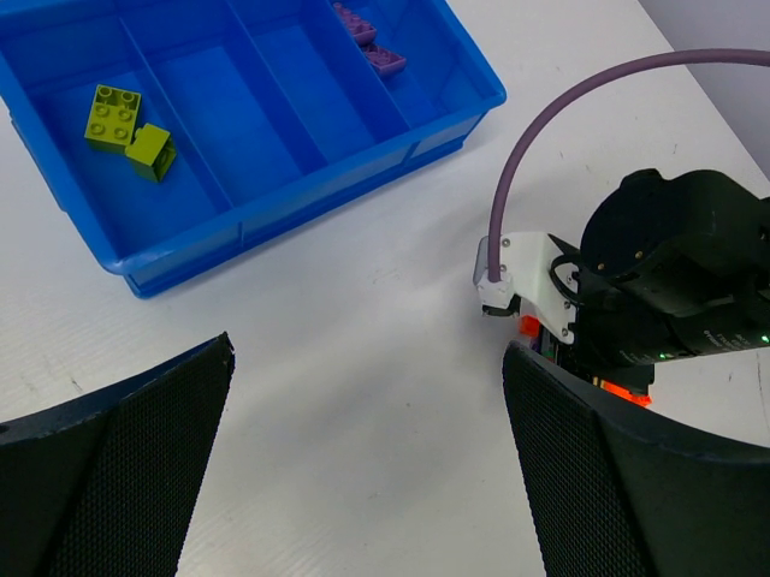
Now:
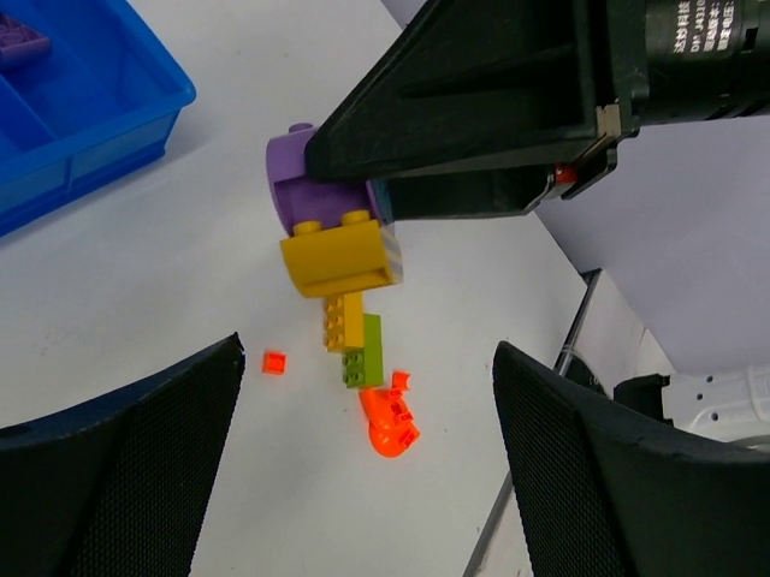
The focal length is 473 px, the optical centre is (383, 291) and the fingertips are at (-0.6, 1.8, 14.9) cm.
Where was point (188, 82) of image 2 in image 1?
[502, 88]
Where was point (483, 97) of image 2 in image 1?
out of view
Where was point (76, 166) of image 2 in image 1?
[417, 149]
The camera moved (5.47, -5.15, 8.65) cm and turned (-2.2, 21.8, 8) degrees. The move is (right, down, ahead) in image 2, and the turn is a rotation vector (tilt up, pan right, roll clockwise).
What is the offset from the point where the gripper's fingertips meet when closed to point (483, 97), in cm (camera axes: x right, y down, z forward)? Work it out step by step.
Match in image 1: out of view, so can't triangulate
Depth ~ 13.3 cm
Right of the camera = (x - centre x) * depth / focal length = (483 - 383) * 13.3 / 473 = 2.8 cm
Down from the camera = (y - centre y) * depth / focal length = (97 - 291) * 13.3 / 473 = -5.5 cm
From the fingertips = (right, down, depth) - fingertips = (2.8, -5.5, 13.3) - (-0.6, 1.8, 14.9) = (3.4, -7.3, -1.6) cm
Between the fingers? no
